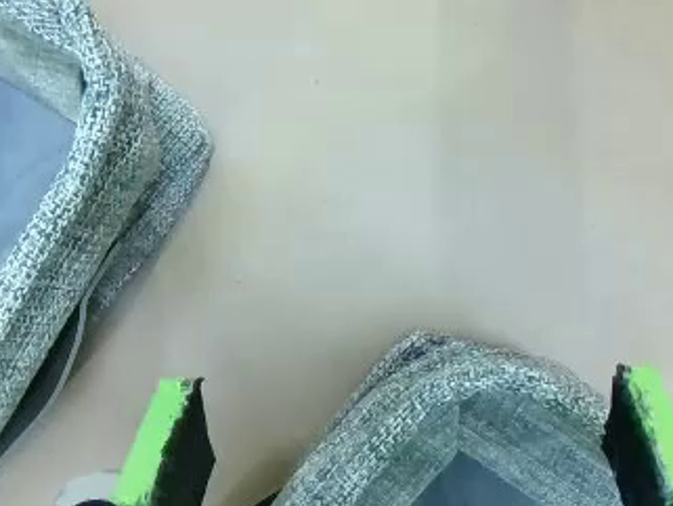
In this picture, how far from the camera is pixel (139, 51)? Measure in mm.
266 mm.
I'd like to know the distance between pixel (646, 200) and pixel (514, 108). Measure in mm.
65 mm.
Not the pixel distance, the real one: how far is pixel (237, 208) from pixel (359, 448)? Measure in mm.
114 mm.
